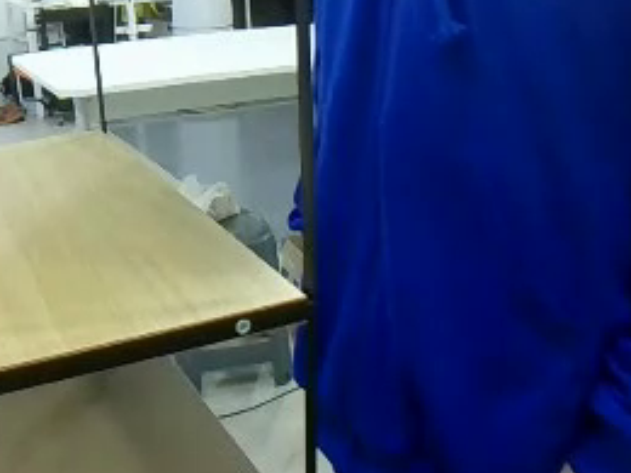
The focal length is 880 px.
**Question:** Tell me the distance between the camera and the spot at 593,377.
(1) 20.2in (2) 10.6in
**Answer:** (1) 20.2in

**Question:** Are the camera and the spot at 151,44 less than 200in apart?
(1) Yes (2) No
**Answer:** (1) Yes

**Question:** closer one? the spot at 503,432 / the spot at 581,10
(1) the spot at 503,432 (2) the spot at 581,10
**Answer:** (2) the spot at 581,10

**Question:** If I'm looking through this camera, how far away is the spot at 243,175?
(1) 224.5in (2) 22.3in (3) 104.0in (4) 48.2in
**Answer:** (3) 104.0in

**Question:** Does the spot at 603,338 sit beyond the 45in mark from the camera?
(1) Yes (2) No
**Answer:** (2) No

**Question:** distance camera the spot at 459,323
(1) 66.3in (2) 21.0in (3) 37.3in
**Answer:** (2) 21.0in

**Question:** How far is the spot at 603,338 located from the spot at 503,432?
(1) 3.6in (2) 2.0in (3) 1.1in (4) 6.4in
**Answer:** (1) 3.6in

